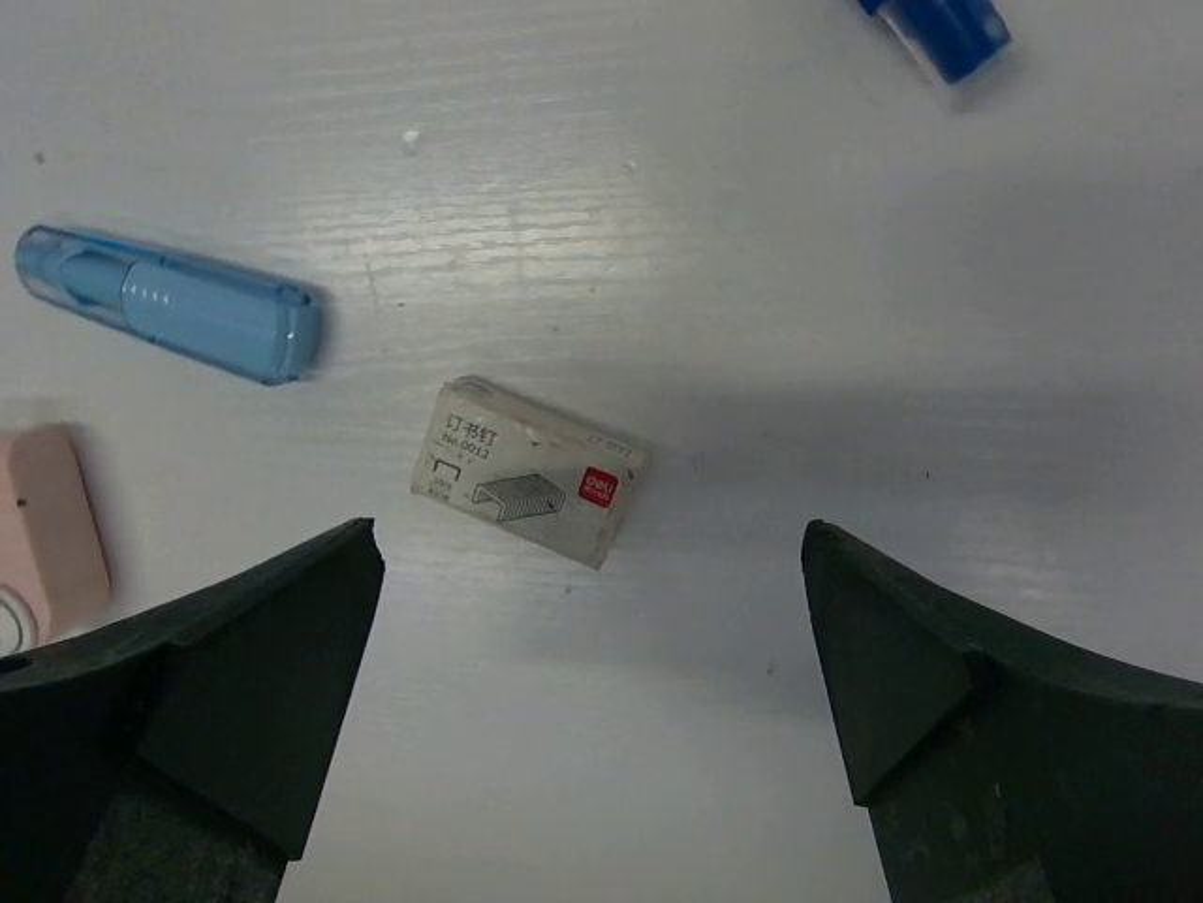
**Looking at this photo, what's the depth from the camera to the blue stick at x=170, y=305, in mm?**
The range from the camera to the blue stick at x=170, y=305 is 190 mm.

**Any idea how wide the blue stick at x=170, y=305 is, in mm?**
The blue stick at x=170, y=305 is roughly 25 mm across.

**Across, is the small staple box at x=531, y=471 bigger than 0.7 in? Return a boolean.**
true

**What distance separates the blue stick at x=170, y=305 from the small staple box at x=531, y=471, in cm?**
The straight-line distance between the blue stick at x=170, y=305 and the small staple box at x=531, y=471 is 10.4 cm.

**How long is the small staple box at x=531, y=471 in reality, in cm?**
A ruler laid along the small staple box at x=531, y=471 would read about 5.4 cm.

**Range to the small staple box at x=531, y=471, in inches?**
The small staple box at x=531, y=471 sits 7.2 in from the camera.

